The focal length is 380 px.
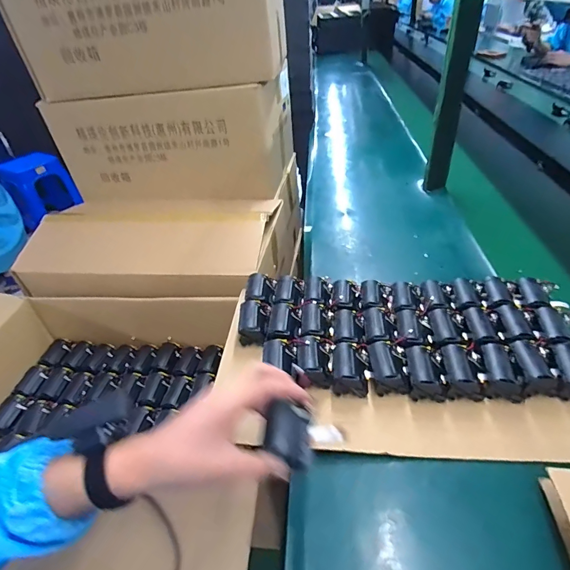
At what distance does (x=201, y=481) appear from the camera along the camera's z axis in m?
0.331

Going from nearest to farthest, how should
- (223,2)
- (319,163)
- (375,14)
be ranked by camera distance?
(223,2)
(319,163)
(375,14)

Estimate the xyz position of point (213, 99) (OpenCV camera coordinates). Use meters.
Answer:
(-0.149, -0.384, 0.783)

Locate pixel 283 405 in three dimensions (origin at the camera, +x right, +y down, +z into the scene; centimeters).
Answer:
(-0.1, 12.1, 38.1)

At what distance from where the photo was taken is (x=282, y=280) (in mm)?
654

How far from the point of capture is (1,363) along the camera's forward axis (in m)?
0.721

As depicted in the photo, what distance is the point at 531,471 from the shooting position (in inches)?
16.55

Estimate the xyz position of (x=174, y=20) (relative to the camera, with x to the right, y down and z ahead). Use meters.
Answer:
(-0.204, -0.488, 0.698)

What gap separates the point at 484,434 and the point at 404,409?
9.5cm

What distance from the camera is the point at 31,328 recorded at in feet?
2.543

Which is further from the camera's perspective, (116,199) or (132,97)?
(116,199)

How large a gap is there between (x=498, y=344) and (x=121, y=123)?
0.852 meters

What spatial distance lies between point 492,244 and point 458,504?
2.687ft

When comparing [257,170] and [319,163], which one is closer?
[257,170]

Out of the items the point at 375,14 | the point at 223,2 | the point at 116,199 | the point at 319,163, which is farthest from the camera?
the point at 375,14

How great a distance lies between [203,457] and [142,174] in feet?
2.528

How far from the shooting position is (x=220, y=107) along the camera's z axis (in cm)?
78.8

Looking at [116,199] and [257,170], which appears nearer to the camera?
[257,170]

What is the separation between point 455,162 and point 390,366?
924 millimetres

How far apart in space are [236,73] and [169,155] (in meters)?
0.243

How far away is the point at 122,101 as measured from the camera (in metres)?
0.813

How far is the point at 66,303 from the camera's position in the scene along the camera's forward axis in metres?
0.810

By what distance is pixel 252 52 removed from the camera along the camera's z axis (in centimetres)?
72.9
